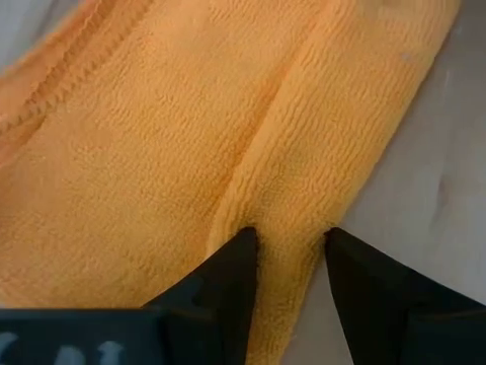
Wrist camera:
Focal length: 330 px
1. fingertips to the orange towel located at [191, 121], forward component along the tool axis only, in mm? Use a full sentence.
Counting only the direction the gripper points, the orange towel located at [191, 121] is ahead of the jaw tips by 24 mm.
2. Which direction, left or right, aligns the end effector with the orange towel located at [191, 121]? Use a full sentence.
To grasp the orange towel located at [191, 121], the jaws have to slide left.
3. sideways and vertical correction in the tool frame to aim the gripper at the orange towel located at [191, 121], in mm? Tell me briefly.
Move 35 mm left and 37 mm up.
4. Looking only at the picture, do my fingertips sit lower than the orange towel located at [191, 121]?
Yes.
